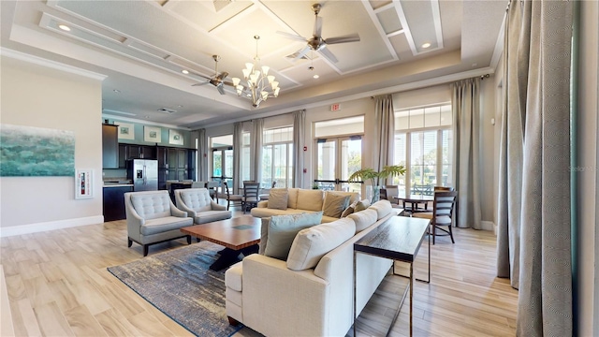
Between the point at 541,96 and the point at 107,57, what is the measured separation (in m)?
6.73

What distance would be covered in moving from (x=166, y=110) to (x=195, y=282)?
7555mm

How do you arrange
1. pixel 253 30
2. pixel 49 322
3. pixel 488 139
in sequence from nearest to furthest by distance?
pixel 49 322, pixel 253 30, pixel 488 139

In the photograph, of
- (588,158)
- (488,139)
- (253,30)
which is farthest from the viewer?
(488,139)

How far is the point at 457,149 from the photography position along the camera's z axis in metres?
5.04

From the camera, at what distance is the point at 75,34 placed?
407 cm

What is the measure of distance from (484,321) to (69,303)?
3.77m

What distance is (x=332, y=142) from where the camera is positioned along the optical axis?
706 centimetres

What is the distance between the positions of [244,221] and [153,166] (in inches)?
266

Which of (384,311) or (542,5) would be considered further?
(384,311)

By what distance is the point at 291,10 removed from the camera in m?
3.37

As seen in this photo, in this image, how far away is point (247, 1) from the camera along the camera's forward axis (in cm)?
321

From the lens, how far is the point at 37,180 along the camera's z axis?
15.7 feet

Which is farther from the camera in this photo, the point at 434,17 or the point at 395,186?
the point at 395,186

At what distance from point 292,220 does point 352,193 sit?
2.79m

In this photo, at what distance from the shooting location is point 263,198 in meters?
6.71

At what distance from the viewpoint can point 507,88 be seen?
8.42 ft

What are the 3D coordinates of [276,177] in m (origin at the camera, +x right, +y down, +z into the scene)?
(-0.82, 0.32, 8.34)

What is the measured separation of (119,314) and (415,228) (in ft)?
9.18

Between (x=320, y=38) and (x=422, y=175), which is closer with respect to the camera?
(x=320, y=38)

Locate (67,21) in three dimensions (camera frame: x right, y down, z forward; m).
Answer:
(-3.65, -2.32, 3.66)

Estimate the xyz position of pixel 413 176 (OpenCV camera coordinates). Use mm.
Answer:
(2820, 197, 5758)

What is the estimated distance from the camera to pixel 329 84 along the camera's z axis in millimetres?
6250
